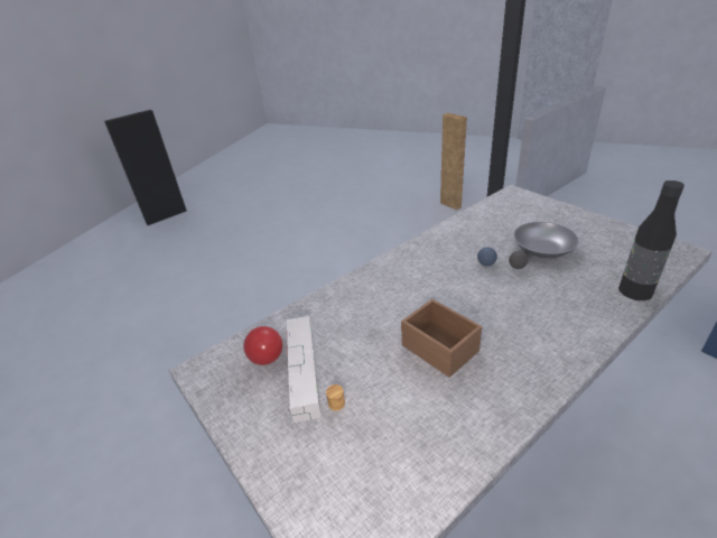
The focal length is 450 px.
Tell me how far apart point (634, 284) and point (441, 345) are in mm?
419

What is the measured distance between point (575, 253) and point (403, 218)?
168.3 cm

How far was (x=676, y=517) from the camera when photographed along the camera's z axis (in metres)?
1.20

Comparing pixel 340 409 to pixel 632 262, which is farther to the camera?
pixel 632 262

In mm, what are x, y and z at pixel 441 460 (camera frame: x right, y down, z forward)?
(118, 269, 627)

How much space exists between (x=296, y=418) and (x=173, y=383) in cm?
123.4

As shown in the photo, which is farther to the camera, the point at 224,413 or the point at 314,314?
the point at 314,314

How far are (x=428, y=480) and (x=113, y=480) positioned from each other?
1.26 meters

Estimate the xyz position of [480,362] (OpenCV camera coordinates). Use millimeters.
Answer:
(209, 161, 766)

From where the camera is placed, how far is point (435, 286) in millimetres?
947

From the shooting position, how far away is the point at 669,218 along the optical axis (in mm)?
768

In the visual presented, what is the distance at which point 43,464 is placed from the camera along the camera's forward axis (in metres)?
1.49

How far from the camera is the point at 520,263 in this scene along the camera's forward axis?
3.110 feet

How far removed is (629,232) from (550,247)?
0.20 meters

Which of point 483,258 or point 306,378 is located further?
point 483,258

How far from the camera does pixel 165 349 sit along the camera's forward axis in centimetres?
189.6

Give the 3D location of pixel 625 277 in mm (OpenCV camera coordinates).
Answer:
(517, 16, 861)

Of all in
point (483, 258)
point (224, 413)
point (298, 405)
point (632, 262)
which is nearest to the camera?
point (298, 405)

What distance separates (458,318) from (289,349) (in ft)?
0.99

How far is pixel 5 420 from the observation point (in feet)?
5.42

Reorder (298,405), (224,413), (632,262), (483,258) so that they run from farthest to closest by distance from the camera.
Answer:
1. (483,258)
2. (632,262)
3. (224,413)
4. (298,405)

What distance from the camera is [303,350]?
76.9 cm

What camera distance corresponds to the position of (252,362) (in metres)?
0.78
